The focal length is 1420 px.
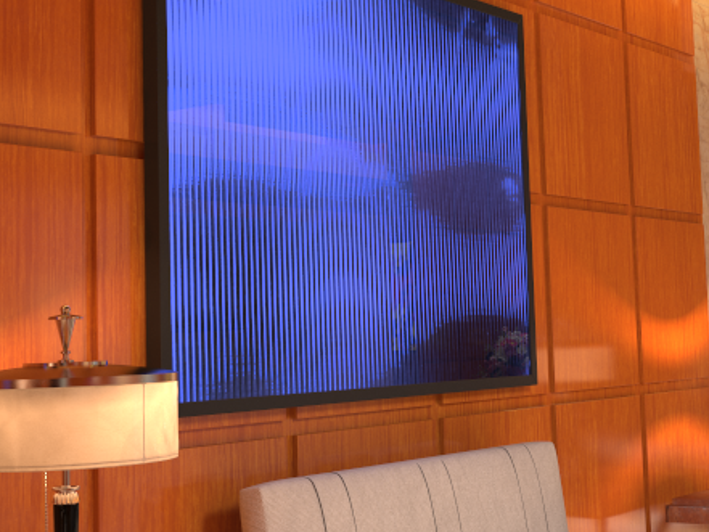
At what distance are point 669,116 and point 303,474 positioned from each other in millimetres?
3134

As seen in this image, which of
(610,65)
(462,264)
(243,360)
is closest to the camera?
(243,360)

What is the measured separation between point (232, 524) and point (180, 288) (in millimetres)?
720

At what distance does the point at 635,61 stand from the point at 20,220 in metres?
3.64

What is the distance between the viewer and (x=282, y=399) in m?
4.29

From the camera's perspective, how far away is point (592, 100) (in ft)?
20.0

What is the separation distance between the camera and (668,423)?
6.50 metres

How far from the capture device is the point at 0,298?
357 centimetres

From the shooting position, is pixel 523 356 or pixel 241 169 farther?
pixel 523 356

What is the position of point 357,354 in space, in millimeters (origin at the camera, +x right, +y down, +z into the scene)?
(13, 282, 4608)

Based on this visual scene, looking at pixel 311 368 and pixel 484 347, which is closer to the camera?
pixel 311 368

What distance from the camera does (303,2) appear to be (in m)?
4.48

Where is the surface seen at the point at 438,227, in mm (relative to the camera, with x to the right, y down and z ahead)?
(296, -136, 5012)

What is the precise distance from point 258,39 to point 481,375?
1.58m

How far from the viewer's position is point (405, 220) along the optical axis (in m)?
4.86

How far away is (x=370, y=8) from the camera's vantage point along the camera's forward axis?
4.77m

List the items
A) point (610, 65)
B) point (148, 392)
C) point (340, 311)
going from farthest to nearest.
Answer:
point (610, 65) > point (340, 311) > point (148, 392)

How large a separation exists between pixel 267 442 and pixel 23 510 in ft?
2.98

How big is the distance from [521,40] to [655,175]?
1.35 m

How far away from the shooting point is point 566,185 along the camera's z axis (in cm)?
588

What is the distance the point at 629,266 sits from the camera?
20.6ft

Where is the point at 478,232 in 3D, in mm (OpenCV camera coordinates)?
(456, -124, 5217)
